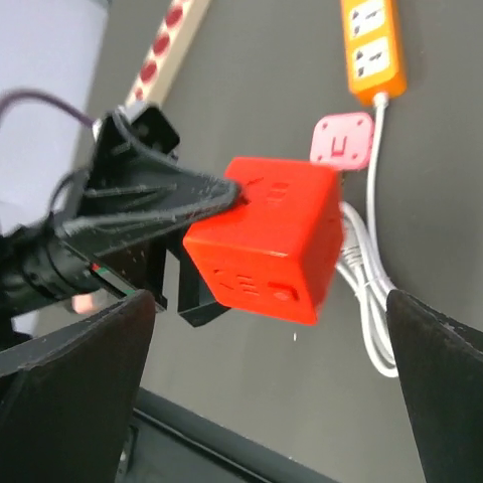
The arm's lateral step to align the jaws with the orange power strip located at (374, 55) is 98 mm to the right.
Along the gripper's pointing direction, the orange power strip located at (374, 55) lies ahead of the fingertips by 308 mm.
